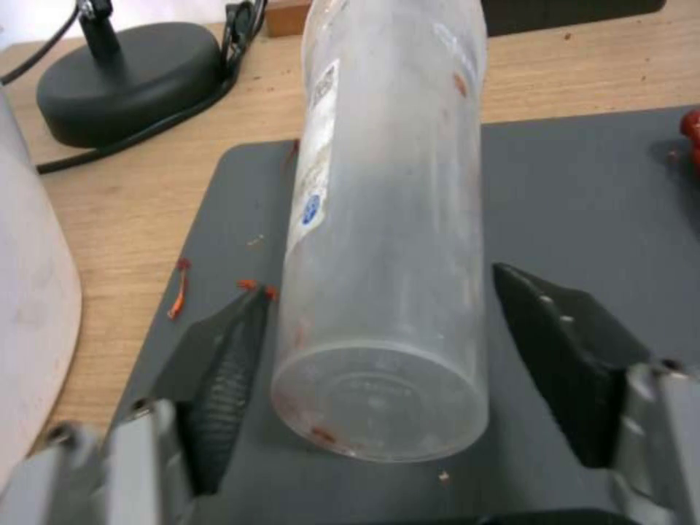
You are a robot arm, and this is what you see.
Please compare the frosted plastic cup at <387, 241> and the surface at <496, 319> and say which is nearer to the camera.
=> the frosted plastic cup at <387, 241>
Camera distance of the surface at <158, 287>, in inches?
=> 7.8 in
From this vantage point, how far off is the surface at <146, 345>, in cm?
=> 17.2 cm
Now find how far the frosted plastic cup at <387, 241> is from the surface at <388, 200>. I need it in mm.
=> 11 mm
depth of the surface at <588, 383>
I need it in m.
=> 0.086 m
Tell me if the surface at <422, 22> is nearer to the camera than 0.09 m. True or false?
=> false
